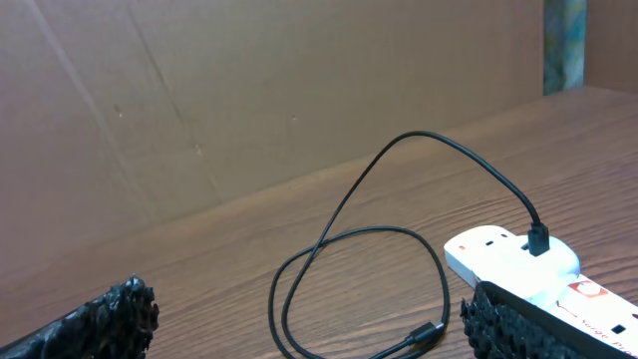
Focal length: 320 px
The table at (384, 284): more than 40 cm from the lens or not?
No
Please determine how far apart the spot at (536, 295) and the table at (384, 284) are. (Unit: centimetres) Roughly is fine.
14 cm
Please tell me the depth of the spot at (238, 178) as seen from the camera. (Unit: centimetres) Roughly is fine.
64 cm
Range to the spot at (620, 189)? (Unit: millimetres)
348 mm
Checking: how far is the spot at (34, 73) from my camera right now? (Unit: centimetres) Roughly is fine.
54 cm
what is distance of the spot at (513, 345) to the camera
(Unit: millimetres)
76 mm
